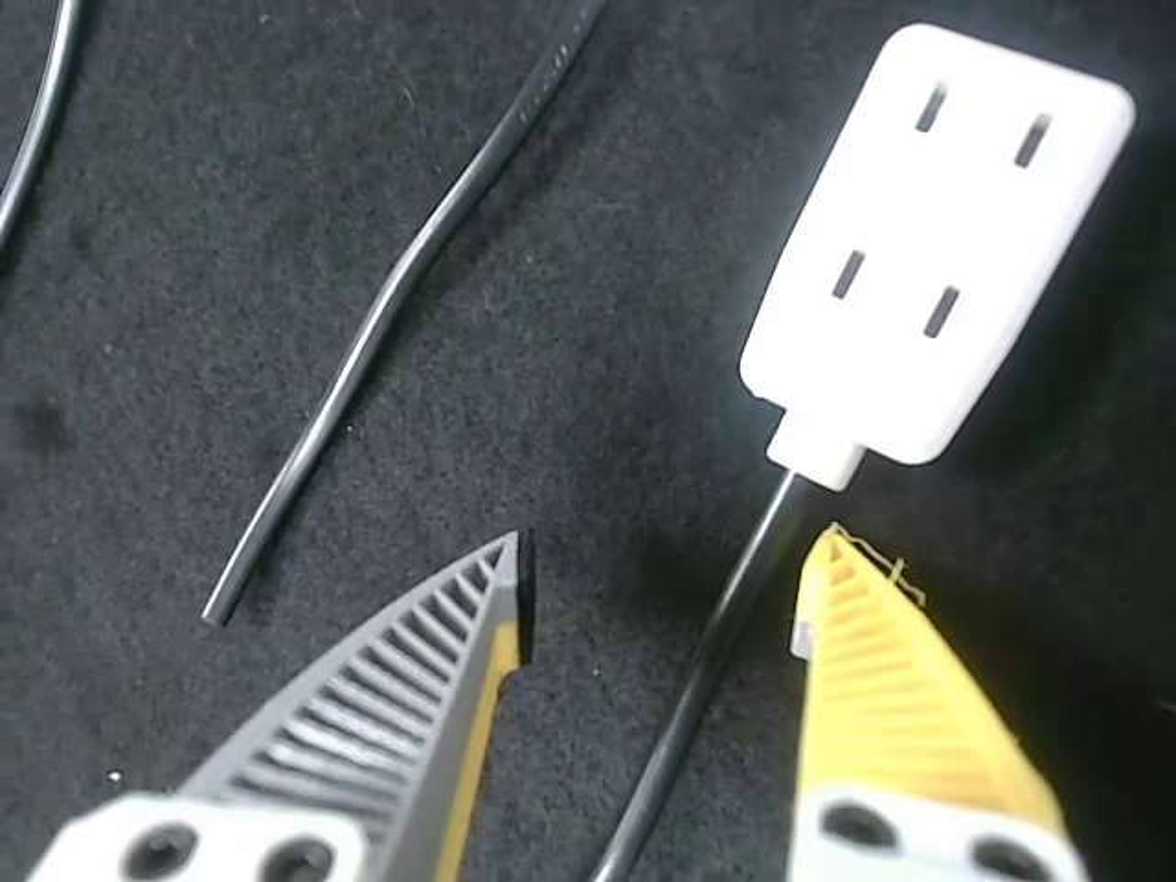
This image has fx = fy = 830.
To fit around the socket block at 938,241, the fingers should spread 30 mm.
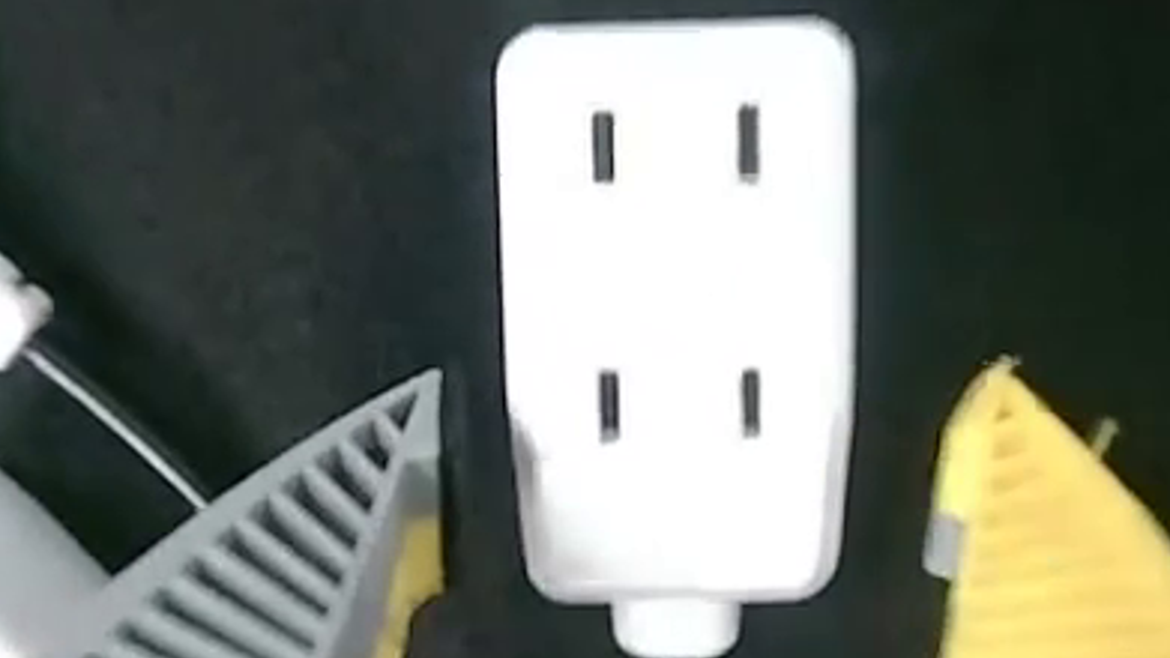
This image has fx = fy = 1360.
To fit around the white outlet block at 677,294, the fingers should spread 31 mm.
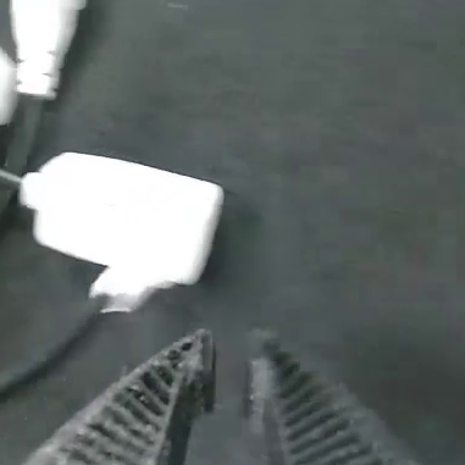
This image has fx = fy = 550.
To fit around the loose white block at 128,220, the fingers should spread 53 mm.
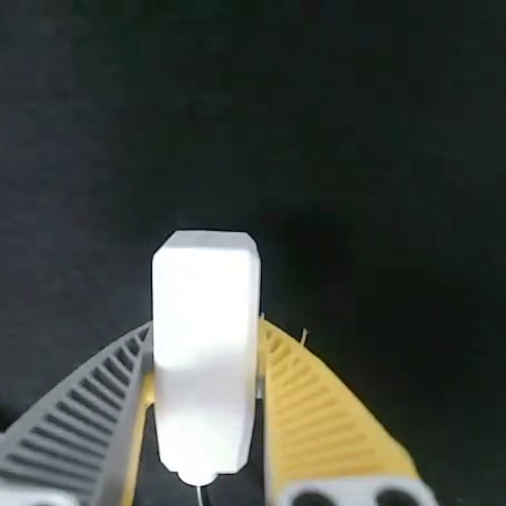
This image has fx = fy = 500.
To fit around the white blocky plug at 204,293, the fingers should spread 22 mm.
